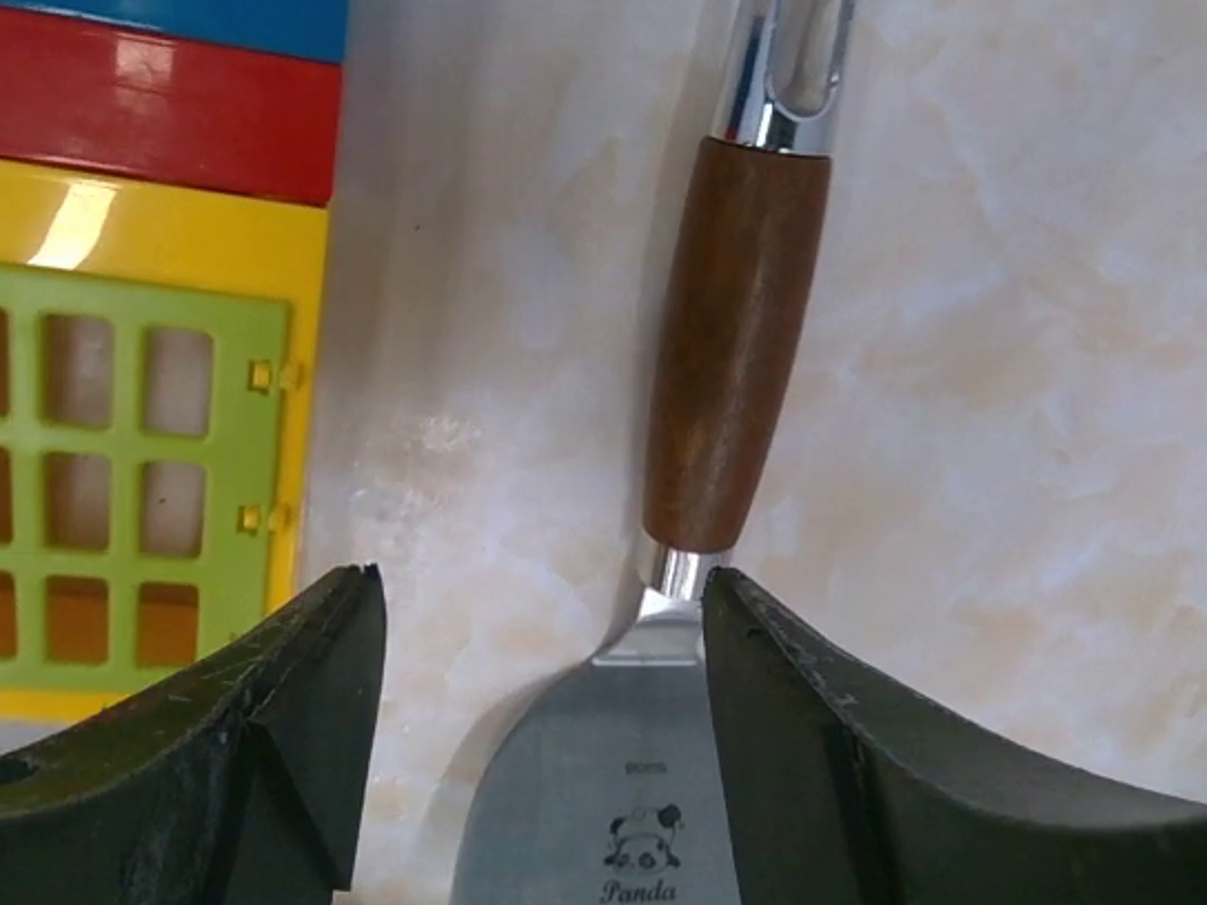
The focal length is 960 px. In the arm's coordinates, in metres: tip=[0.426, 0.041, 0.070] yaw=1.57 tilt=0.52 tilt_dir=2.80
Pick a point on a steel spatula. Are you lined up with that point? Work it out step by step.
Steel spatula: pixel (609, 804)
Going straight down, the gripper lands at: (493, 459)
Gap right in the image ≈ 0.024 m
Gap up in the image ≈ -0.084 m
Image right, in the arm's axes = (cos(yaw), sin(yaw)) = (cos(1.57), sin(1.57)) = (0.001, 1.000)
Image up, in the arm's axes = (-sin(yaw), cos(yaw)) = (-1.000, 0.001)
Move = gap right · image right + gap up · image up = 0.024 · (0.001, 1.000) + (-0.084) · (-1.000, 0.001) = (0.084, 0.024) m
Target = tip + move = (0.426, 0.041) + (0.084, 0.024) = (0.510, 0.065) m
Length of the move = √(0.084² + 0.024²) = 0.087 m
Lined up (within 0.02 m)? 0.087 ≥ 0.02, so no
